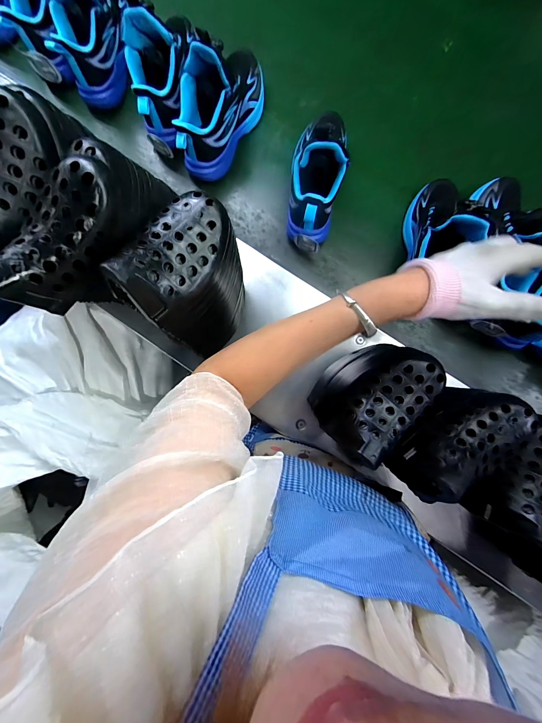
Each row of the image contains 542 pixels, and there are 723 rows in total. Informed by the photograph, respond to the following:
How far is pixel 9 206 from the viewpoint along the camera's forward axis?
28.0cm

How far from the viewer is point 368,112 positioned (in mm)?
520

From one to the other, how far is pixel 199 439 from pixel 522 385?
0.553m

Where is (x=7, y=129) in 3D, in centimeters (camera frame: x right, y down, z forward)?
(-24.7, -21.8, 26.4)

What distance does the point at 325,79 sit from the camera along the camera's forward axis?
529mm

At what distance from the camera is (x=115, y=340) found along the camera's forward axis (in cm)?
55.6

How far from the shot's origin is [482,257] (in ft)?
0.840

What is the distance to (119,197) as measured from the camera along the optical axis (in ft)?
0.837

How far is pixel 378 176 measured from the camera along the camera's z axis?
53.1cm

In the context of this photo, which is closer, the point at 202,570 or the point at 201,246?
the point at 202,570

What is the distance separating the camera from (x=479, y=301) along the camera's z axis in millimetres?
244

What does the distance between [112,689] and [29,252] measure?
0.296 m

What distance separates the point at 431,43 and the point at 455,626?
856mm

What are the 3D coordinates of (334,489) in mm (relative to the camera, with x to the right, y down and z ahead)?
(70, 140, 309)

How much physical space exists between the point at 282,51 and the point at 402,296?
63.4 centimetres

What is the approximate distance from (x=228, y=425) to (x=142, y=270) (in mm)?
163

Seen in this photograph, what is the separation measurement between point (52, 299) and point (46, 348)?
344 mm

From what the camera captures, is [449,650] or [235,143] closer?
[449,650]

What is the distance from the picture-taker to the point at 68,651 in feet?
0.340

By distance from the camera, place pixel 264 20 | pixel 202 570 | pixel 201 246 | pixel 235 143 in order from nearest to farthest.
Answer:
pixel 202 570 → pixel 201 246 → pixel 235 143 → pixel 264 20

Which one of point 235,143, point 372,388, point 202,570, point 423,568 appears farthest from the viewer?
point 235,143

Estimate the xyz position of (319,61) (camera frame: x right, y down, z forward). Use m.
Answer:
(0.092, -0.569, 0.534)
